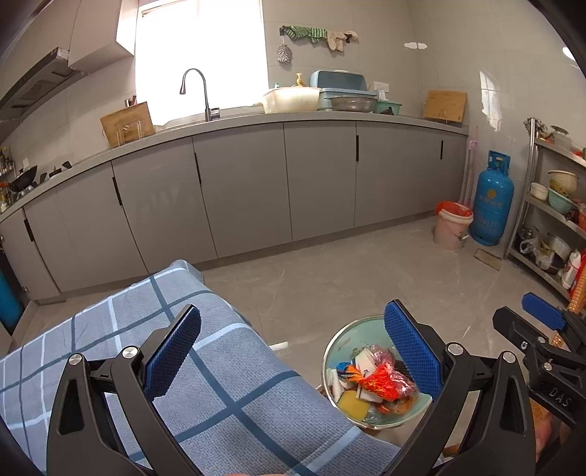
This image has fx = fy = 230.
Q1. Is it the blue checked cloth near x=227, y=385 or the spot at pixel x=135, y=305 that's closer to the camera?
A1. The blue checked cloth near x=227, y=385

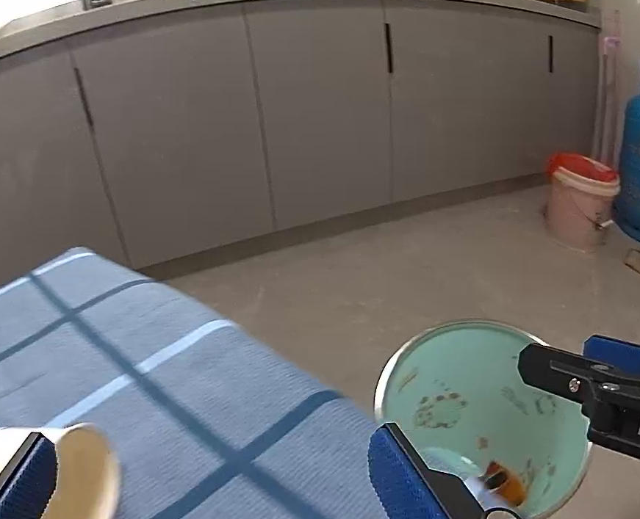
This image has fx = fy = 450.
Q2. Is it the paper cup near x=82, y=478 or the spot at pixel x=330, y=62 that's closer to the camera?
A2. The paper cup near x=82, y=478

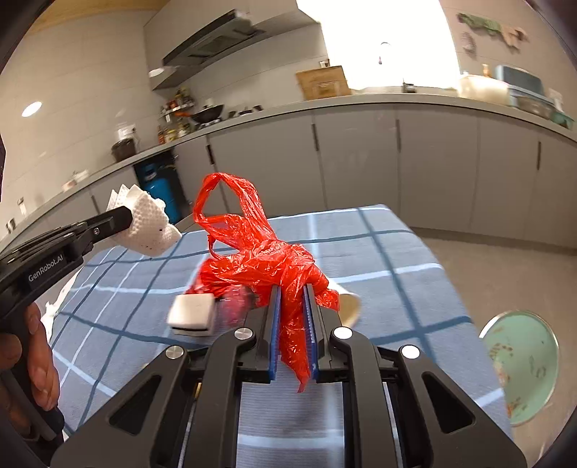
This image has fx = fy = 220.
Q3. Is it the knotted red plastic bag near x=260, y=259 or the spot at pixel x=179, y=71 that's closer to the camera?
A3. The knotted red plastic bag near x=260, y=259

